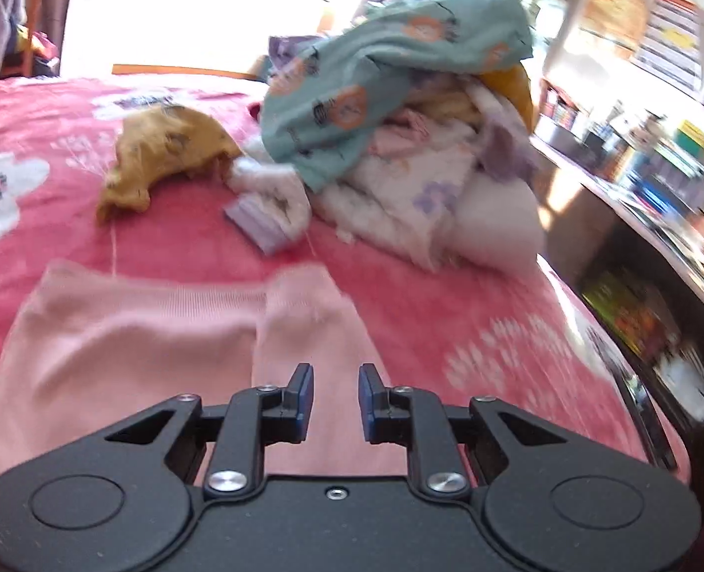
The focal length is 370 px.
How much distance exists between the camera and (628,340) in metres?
0.856

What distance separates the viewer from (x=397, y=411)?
0.104 m

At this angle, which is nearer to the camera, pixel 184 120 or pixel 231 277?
pixel 231 277

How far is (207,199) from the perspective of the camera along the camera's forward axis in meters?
0.367

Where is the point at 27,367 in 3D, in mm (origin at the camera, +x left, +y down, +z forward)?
(206, 52, 163)

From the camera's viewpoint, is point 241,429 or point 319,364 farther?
point 319,364

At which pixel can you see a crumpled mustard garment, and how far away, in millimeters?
[162, 161], 343 millimeters

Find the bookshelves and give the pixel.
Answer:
(659, 176)

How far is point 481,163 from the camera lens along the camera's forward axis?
408 millimetres

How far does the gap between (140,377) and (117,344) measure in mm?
25

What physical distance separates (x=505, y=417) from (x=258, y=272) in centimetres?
25.8

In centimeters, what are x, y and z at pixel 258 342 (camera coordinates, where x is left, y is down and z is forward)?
(5.9, 3.6, 23.0)

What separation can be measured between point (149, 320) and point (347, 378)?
0.134 meters

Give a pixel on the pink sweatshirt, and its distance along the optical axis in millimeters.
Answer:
(127, 335), 201 millimeters

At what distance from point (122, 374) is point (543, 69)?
1959 millimetres

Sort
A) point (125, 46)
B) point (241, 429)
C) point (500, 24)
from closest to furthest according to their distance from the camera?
point (241, 429)
point (500, 24)
point (125, 46)

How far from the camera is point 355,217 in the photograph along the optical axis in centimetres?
40.8

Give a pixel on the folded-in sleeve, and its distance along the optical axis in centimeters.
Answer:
[306, 325], 24.4 centimeters

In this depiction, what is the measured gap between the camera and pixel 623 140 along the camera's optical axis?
1069mm

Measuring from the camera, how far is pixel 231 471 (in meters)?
0.062

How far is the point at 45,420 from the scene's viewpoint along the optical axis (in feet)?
0.493
